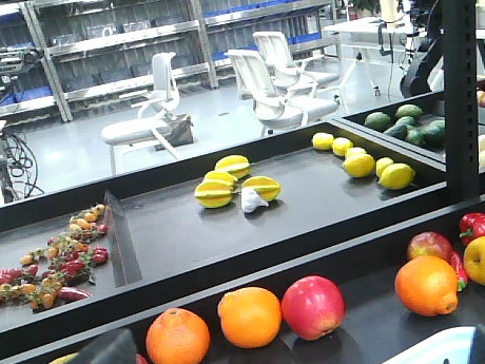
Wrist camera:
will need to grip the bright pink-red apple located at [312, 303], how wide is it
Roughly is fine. Around 90 millimeters, I'd say.
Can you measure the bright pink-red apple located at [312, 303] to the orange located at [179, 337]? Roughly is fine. Around 194 millimeters.
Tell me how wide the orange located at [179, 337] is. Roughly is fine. Something like 88 millimeters.
